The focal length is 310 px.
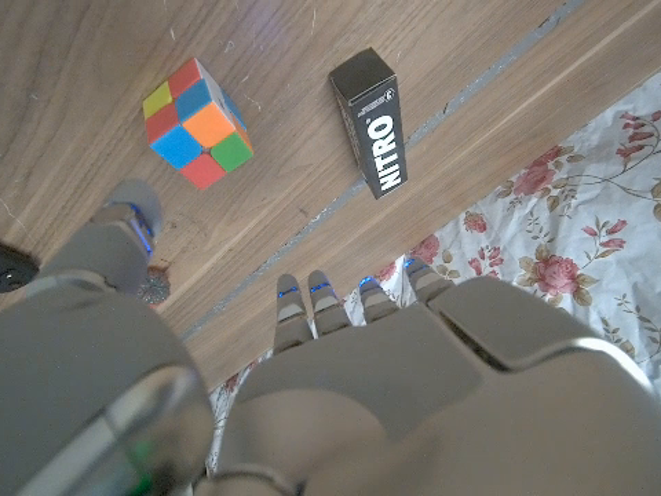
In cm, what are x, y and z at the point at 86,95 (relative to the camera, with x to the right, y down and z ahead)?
(-16.2, -9.3, 20.5)

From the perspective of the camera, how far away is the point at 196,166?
0.22m

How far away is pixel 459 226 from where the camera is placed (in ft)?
1.88

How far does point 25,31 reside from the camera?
17.1cm

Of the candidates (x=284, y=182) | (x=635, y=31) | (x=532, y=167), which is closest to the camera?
(x=284, y=182)

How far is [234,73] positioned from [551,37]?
1.094 feet

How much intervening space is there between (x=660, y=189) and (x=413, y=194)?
0.32 metres

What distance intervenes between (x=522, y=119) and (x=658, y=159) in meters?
0.20

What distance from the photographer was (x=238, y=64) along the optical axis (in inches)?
9.00

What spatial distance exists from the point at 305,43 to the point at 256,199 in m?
0.15

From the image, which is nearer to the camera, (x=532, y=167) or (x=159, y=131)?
(x=159, y=131)

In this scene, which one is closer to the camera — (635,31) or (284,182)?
(284,182)

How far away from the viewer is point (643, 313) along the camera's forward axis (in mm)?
396

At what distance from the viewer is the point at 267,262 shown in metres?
0.44

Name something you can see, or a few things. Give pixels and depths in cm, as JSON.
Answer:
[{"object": "small black box", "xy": [371, 123], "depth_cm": 26.2}]

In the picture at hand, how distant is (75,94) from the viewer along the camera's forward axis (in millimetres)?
202

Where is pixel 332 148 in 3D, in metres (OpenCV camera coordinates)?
(0.002, -0.097, 0.327)

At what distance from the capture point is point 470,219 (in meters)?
0.57
